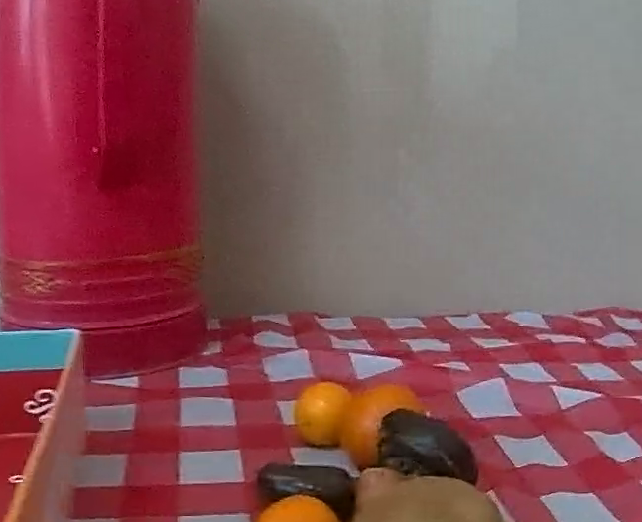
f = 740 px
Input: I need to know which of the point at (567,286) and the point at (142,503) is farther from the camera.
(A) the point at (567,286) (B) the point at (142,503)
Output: A
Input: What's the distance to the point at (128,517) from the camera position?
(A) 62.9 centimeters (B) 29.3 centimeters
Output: B
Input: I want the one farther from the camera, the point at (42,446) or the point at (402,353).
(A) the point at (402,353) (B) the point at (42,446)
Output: A
